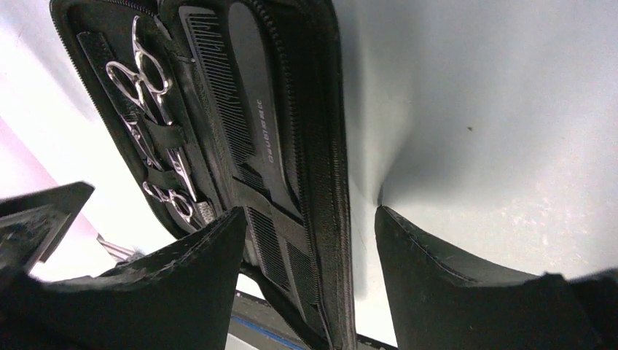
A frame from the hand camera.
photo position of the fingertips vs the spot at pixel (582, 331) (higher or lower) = higher
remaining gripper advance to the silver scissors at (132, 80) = 3.4 inches
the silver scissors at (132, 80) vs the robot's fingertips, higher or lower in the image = higher
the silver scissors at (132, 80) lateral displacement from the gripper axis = left 4.3 inches
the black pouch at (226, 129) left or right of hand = left
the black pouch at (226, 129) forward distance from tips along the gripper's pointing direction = 1.4 inches
